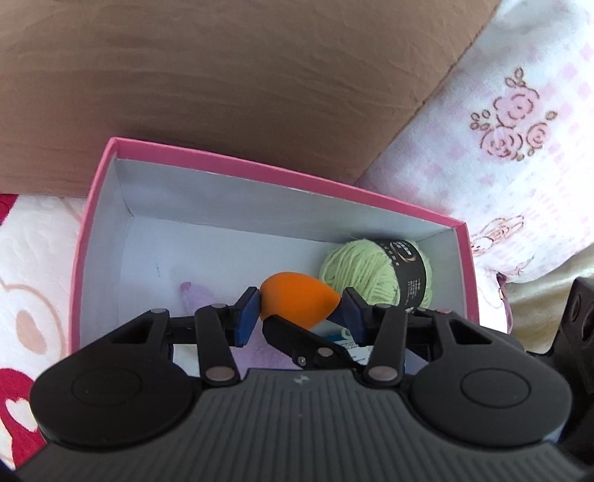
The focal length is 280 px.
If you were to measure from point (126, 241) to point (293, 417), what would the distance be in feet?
0.651

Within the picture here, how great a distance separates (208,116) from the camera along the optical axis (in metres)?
0.121

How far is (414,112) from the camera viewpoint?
15.9cm

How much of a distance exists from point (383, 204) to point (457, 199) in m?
0.097

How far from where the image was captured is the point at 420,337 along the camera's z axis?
0.092 metres

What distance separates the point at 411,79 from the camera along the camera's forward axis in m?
0.128

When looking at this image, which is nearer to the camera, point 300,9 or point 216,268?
point 300,9

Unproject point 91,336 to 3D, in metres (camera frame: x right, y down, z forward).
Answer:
(-0.099, 0.051, 0.097)

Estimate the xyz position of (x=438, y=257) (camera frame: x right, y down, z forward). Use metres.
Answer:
(0.136, 0.028, 0.247)

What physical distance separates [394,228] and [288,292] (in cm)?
11.9

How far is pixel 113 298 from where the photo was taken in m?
0.153

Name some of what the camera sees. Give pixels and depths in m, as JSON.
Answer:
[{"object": "pink floral pillow", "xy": [501, 148], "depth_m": 0.175}, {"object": "green yarn ball", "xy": [364, 270], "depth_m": 0.202}, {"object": "pink box", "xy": [282, 174], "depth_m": 0.148}, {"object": "orange egg-shaped sponge", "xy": [297, 300], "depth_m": 0.152}]

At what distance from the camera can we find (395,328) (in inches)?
3.34

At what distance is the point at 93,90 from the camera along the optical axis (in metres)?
0.089

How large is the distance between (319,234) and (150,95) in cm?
17.7

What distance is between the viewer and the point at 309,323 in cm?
15.5

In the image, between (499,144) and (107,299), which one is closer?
(107,299)

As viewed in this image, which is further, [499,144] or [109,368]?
[499,144]
